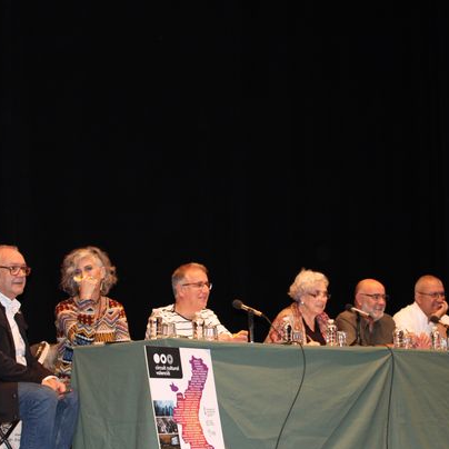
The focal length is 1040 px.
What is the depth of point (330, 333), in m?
4.914
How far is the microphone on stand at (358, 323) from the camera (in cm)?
565.6
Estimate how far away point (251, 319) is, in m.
4.385
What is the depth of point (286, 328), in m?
4.691
